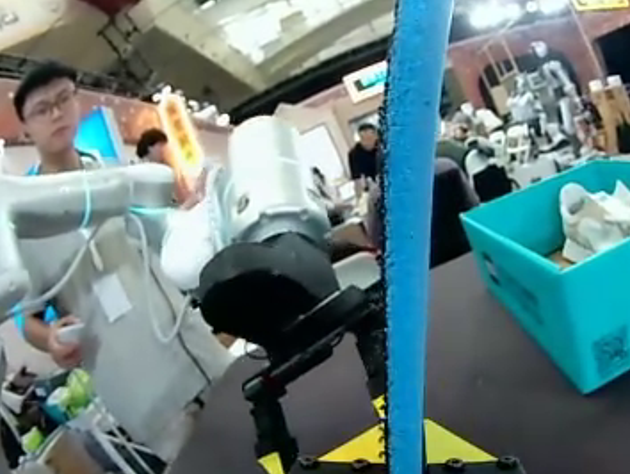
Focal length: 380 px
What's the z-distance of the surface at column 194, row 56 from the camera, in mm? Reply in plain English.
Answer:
The surface at column 194, row 56 sits 5956 millimeters from the camera.
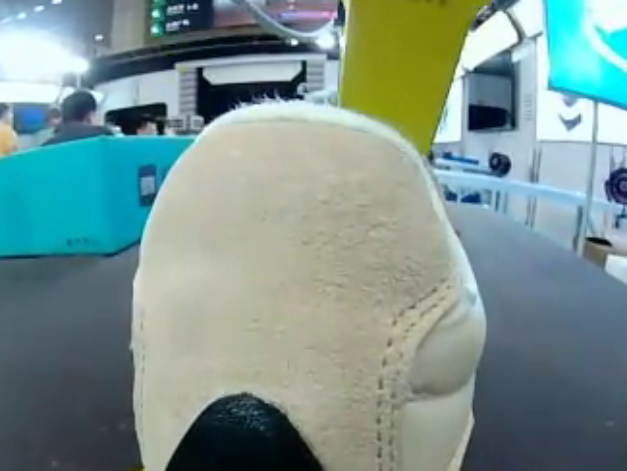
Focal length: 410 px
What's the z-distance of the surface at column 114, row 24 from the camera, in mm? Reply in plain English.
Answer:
The surface at column 114, row 24 sits 5941 millimeters from the camera.
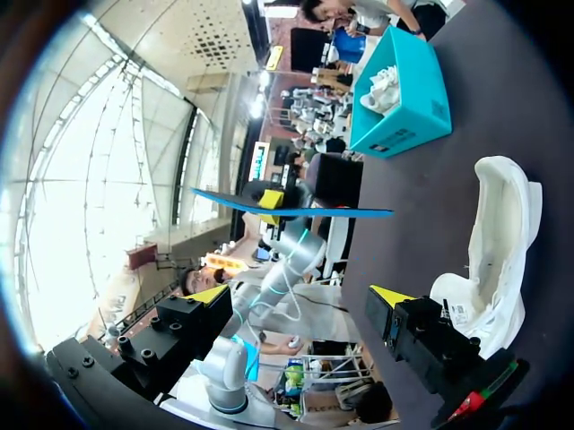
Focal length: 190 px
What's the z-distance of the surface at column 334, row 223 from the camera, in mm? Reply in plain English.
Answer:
The surface at column 334, row 223 sits 1329 millimeters from the camera.
